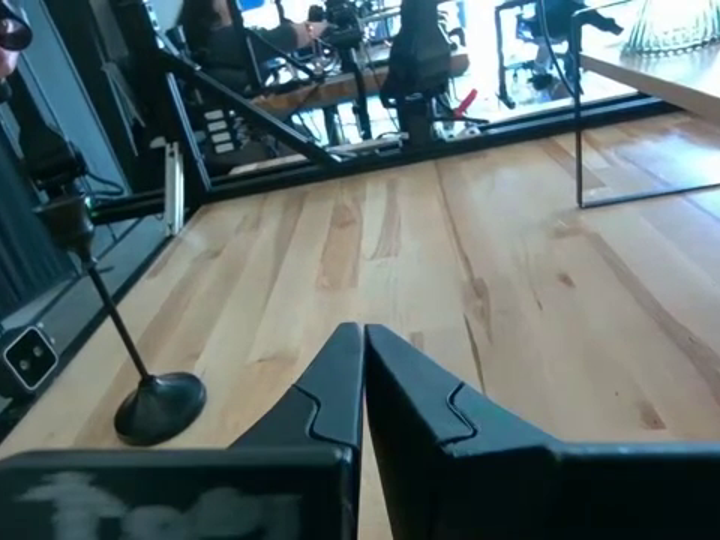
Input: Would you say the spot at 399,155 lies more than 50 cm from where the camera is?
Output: Yes
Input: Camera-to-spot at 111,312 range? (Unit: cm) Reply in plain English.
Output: It's roughly 31.3 cm from the lens.
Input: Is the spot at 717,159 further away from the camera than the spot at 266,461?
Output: Yes
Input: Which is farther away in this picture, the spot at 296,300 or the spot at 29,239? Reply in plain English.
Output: I think the spot at 29,239.
